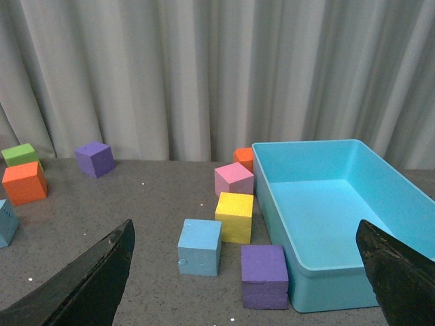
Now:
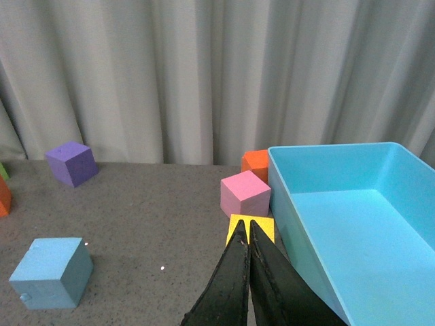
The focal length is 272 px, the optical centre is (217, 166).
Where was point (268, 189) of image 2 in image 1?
[252, 175]
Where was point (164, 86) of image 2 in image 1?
[170, 96]
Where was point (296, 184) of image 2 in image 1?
[276, 174]
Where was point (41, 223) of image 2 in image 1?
[72, 203]
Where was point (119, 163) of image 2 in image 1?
[132, 160]
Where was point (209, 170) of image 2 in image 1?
[207, 165]
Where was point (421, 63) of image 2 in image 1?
[380, 76]
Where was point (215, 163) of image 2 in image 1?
[212, 159]
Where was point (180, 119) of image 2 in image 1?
[183, 123]
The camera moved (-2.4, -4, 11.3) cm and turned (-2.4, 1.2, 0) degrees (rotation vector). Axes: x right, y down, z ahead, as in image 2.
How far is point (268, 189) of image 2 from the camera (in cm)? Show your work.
In image 1: (252, 175)
Lens distortion: small
Without the rotation = (252, 175) rotated by (2.4, -1.2, 0) degrees = (246, 164)
Shift in y = 164 − 189 = -25 px
Pixels from centre = 164 − 166 = -2 px
Depth = (focal length × move down − pixels from centre × move ahead) ÷ shift = (272 × (-4) − (-2) × 11.3) ÷ (-25) = (-1088 − (-22.6)) ÷ (-25) = -1065.4 ÷ (-25) = 42.6 cm
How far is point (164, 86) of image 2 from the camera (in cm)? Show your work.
In image 1: (170, 96)
Lens distortion: small
Without the rotation = (170, 96) rotated by (2.4, -1.2, 0) degrees = (164, 83)
Shift in y = 83 − 86 = -3 px, too small to triangulate
Depth ≈ 53.7 cm
